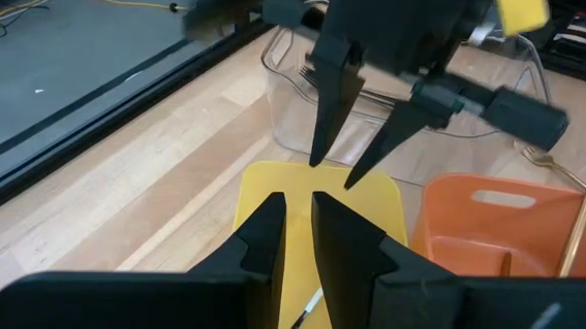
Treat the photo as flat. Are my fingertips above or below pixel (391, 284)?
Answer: above
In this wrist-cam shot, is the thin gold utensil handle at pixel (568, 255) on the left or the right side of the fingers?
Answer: right
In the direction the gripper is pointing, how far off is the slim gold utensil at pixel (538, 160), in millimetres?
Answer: 247
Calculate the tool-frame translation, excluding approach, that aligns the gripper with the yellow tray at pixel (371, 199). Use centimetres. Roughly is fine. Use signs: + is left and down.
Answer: (-8, 9)
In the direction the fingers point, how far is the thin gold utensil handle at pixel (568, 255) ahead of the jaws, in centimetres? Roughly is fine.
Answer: 9
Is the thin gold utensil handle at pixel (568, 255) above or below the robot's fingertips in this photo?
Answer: below
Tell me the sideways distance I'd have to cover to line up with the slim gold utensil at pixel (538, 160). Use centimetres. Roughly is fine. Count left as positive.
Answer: -29
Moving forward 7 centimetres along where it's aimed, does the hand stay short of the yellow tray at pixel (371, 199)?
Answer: yes
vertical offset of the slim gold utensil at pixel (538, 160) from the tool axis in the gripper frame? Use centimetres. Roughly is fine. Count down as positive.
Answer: 8
